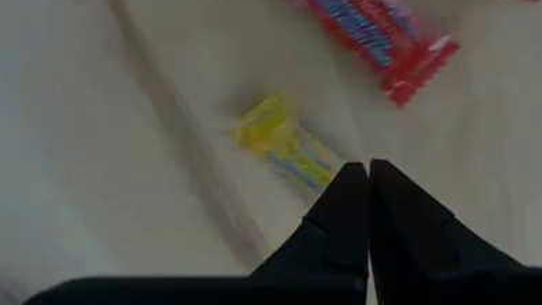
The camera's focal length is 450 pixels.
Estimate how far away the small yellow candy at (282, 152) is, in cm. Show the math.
Actual span ≈ 1.7 cm
Edges: (270, 165), (306, 129)
Span in pixels = √((306 - 270)² + (165 - 129)²) = 51 px
Depth = focal length · actual span / span in pixels = 450 · 1.7 / 51 = 15.0 cm
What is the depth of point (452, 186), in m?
0.153
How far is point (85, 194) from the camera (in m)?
0.139
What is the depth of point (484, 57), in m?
0.134
